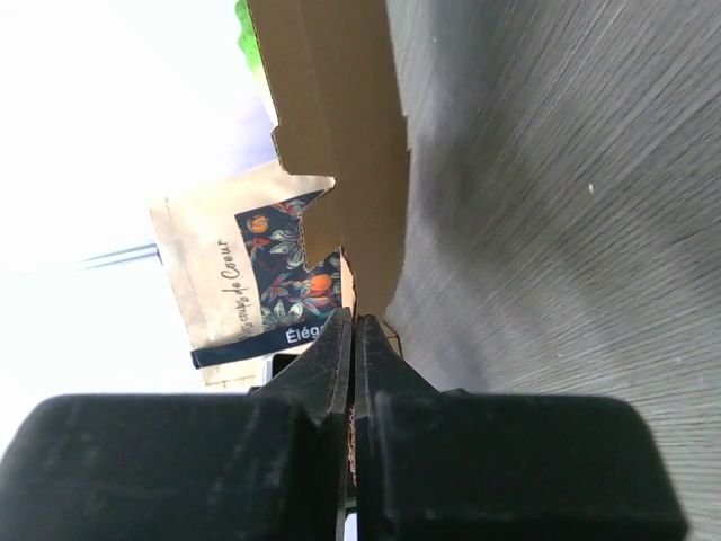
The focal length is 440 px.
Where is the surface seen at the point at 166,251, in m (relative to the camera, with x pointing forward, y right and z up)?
(0.566, -0.253, 0.023)

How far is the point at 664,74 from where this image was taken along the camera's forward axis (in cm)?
14.0

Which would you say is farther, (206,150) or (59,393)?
(59,393)

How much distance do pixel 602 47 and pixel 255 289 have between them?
1.645ft

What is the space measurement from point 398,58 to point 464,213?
136 millimetres

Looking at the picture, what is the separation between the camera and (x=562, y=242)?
0.206m

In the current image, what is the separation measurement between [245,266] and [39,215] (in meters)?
0.442

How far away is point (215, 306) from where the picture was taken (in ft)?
1.892

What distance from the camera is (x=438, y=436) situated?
0.033 m

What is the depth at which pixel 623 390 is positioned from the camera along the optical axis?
0.190m

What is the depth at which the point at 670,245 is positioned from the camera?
152 mm

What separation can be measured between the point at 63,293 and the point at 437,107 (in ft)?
2.966

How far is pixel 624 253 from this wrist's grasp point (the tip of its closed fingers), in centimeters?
11.1

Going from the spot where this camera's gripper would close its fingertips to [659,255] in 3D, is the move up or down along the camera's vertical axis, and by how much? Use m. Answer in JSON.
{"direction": "up", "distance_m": 0.023}

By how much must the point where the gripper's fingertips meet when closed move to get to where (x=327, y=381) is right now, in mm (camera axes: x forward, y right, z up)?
(-62, -4, -4)

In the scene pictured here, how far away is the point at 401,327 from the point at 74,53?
49.4 centimetres

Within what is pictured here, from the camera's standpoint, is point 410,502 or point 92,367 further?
point 92,367

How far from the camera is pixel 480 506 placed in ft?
0.099

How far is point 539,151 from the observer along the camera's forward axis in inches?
8.11

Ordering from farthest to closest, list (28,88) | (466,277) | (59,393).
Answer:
(59,393) > (28,88) > (466,277)

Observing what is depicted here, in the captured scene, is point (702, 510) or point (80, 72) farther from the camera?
point (80, 72)

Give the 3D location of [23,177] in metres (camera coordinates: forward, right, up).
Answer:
(0.655, -0.509, 0.139)

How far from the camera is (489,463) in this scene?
3.2 centimetres

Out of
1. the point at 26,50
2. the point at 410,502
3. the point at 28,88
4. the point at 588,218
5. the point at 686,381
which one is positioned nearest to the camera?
the point at 410,502

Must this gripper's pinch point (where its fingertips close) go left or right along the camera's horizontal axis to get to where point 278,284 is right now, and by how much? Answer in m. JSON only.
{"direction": "left", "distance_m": 0.112}

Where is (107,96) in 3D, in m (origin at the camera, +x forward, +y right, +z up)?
(0.573, -0.334, 0.228)

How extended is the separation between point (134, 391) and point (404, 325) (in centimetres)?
63.0
